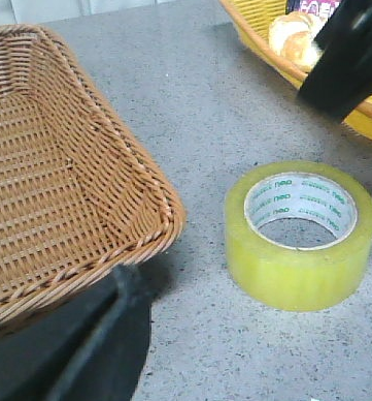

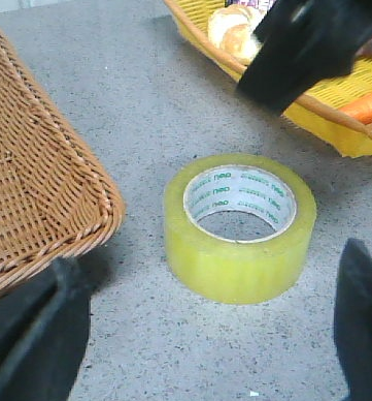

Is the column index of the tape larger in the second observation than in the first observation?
No
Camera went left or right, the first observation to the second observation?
Right
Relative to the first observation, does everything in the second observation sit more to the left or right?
Left
